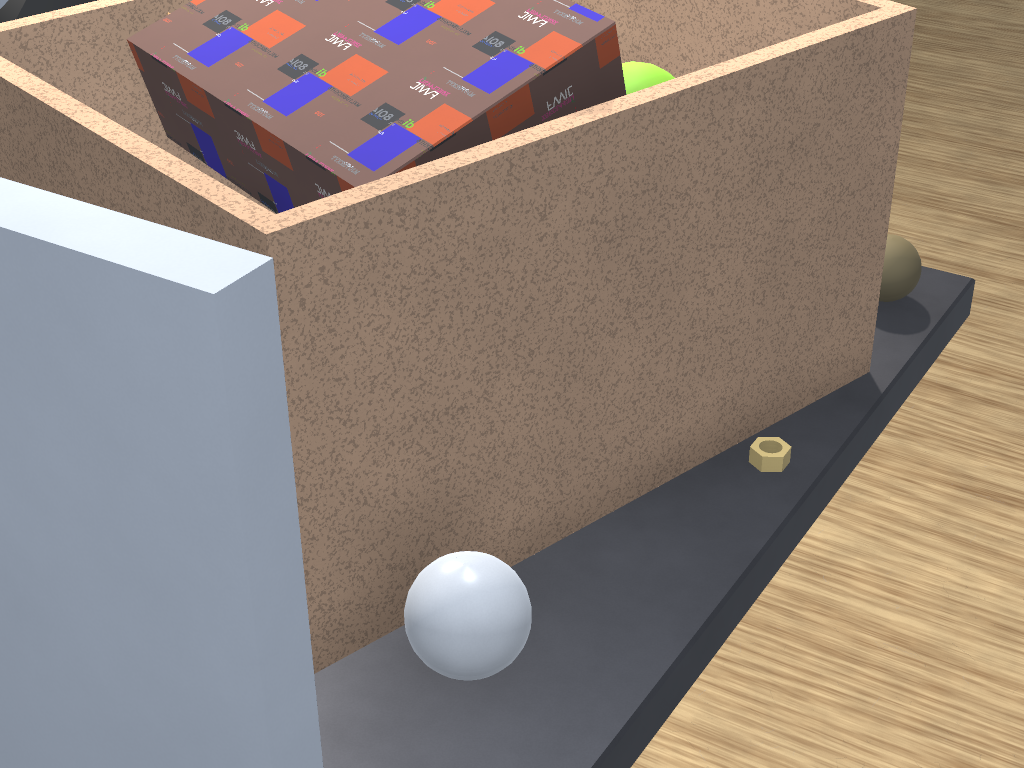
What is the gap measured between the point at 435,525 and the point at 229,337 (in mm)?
382

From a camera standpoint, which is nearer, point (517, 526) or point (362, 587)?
point (362, 587)

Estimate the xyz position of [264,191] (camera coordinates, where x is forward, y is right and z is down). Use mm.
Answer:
(749, -119, -93)

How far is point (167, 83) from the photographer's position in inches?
30.11

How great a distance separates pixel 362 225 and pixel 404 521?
152 mm

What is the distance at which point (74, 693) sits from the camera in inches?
17.51

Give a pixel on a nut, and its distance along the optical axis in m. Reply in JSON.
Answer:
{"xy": [770, 454], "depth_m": 0.830}

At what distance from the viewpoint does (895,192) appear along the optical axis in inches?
106.37

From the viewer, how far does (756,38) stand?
881mm

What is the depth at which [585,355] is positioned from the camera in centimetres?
73.9

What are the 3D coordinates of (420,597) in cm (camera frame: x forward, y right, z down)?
(67.4, -4.0, 9.3)

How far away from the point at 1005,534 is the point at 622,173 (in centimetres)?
130.9

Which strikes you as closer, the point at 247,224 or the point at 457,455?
the point at 247,224

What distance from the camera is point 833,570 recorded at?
1809 millimetres

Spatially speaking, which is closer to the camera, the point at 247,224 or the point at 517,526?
the point at 247,224

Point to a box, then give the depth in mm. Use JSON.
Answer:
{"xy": [365, 83], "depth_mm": 709}

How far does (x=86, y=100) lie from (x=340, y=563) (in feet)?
1.034

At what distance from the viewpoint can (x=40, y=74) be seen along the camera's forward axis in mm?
811

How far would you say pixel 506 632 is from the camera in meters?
0.669
